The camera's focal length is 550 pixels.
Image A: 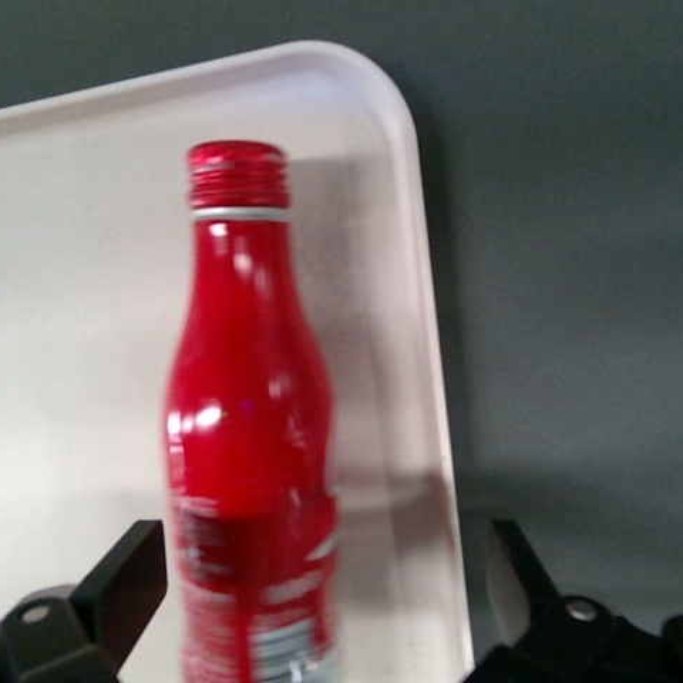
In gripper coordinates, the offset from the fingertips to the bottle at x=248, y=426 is 0.02 metres to the left, 0.03 metres up and 0.00 metres forward.
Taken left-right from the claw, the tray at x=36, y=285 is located 0.12 metres to the left.
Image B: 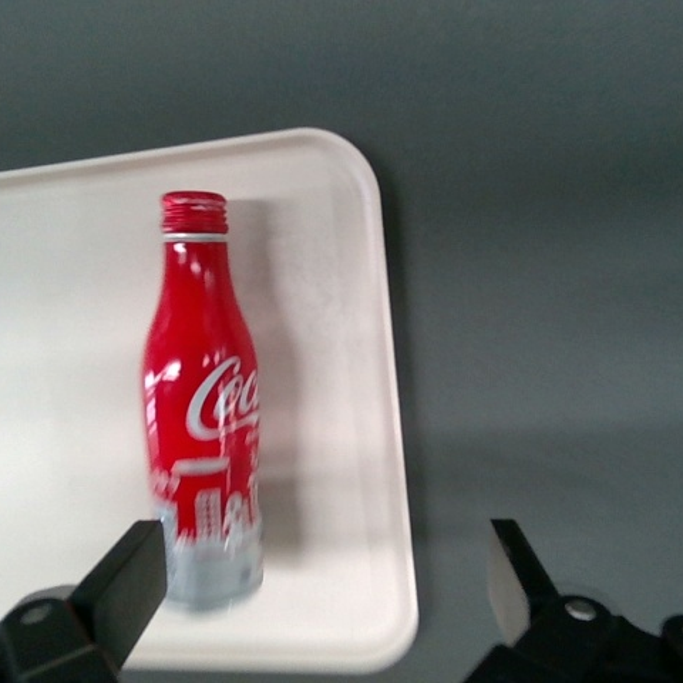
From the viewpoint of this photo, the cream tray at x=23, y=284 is 0.30 metres away.
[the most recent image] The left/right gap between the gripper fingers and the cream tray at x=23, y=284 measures 0.17 metres to the left.
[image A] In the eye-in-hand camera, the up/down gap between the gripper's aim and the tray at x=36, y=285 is 0.07 metres up.
